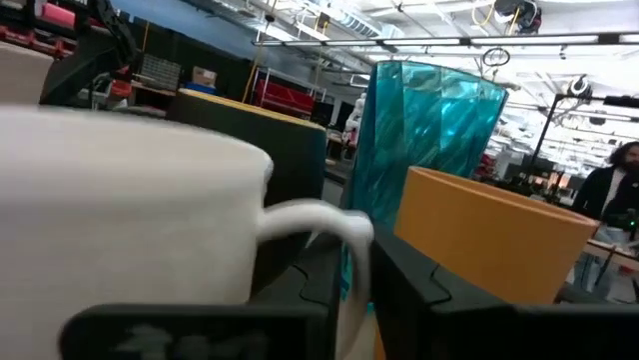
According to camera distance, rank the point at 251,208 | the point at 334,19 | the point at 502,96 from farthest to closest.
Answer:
the point at 334,19 > the point at 502,96 > the point at 251,208

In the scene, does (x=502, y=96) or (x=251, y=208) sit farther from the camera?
(x=502, y=96)

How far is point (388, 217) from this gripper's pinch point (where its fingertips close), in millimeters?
106

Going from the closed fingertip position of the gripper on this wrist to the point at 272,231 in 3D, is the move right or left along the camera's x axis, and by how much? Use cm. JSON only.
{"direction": "left", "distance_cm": 2.5}

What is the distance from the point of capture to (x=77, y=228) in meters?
0.065

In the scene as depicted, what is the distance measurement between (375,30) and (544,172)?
2974 mm

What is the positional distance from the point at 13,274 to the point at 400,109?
17.7 cm

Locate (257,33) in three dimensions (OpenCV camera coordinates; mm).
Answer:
(-967, -2217, 4844)

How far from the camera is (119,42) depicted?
60.3 centimetres

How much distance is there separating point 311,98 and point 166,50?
2144mm

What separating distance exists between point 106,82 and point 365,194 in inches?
79.89

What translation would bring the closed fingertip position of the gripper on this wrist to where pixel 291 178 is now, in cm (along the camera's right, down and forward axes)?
(-2.6, -2.0, 5.2)

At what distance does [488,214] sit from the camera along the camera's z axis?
0.115 m

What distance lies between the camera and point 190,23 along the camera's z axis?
4199mm

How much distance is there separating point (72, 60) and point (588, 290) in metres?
2.589

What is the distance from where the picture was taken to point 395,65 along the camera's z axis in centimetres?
19.0

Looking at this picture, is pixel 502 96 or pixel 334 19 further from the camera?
pixel 334 19

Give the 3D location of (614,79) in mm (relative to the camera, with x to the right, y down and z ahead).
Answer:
(3432, -1186, 3745)

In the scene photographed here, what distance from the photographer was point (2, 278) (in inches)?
2.46

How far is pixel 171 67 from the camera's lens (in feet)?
12.638

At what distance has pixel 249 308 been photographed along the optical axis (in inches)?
1.37

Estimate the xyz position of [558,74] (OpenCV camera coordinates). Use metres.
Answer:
(3.032, -1.358, 4.083)

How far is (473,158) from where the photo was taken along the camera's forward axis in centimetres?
19.9

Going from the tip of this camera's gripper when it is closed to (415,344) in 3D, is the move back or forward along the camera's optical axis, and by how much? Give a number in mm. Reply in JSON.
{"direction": "back", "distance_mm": 45}

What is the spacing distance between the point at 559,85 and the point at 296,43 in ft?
12.057

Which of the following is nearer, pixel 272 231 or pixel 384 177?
pixel 272 231

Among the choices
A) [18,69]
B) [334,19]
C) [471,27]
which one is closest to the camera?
[18,69]
